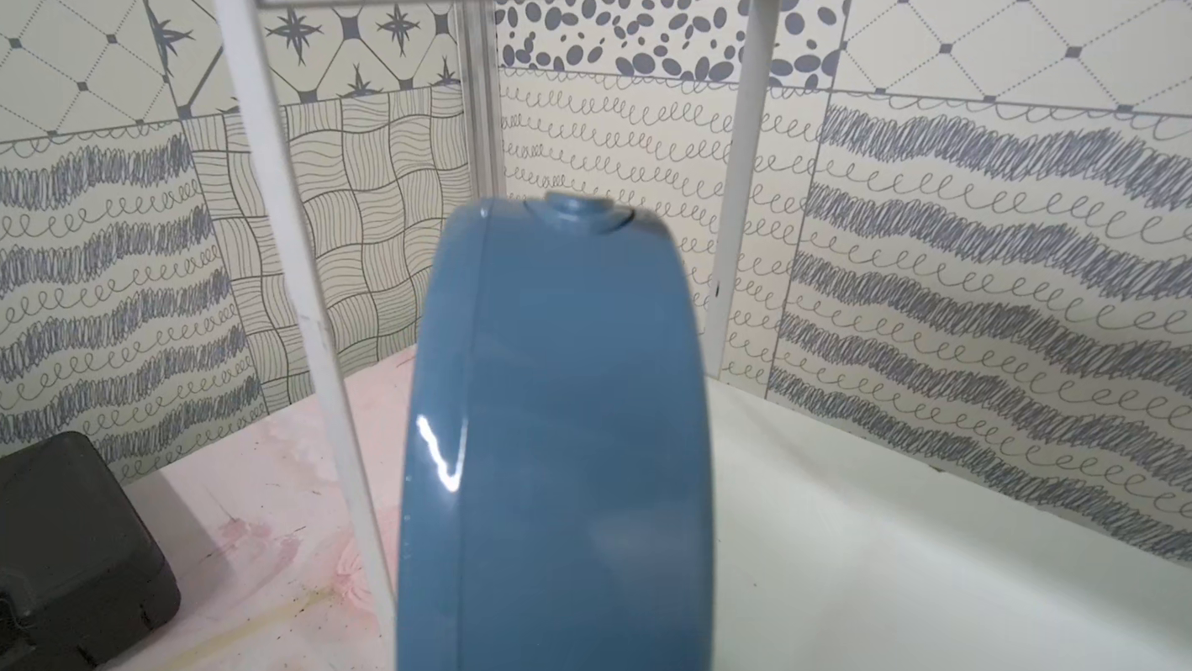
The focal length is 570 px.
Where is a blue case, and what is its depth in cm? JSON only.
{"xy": [556, 602], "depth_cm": 6.5}
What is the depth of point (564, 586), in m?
0.065
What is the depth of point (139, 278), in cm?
48.8
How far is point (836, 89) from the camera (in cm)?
43.7
